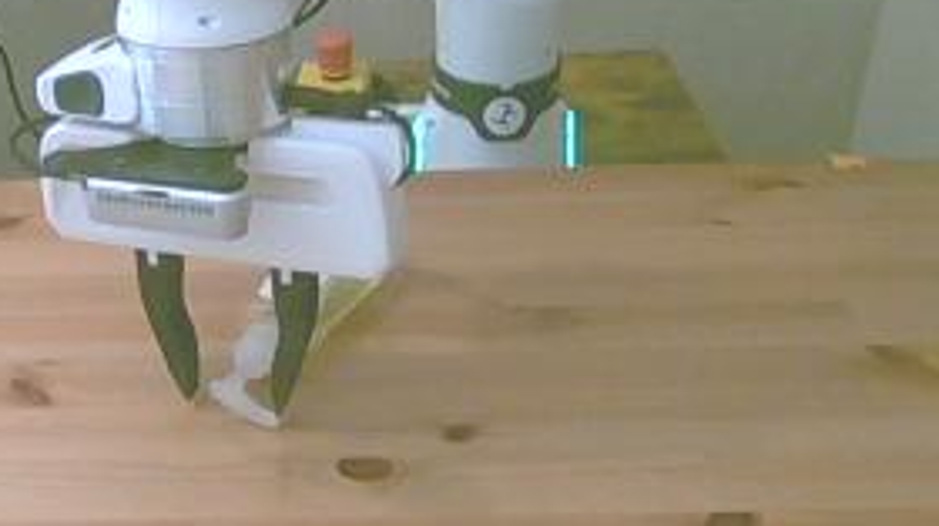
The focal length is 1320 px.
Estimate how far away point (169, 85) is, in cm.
63.0
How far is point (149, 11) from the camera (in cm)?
62.0
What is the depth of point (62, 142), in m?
0.70
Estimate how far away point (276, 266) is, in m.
0.70
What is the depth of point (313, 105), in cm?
65.0
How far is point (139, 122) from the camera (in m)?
0.65
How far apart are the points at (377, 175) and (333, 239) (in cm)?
4.2
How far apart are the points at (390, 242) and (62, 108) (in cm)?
18.2
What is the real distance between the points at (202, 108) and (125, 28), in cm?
5.4
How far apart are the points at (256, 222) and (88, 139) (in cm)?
9.9
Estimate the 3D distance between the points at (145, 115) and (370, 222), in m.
0.12
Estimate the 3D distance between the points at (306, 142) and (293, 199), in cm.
3.3
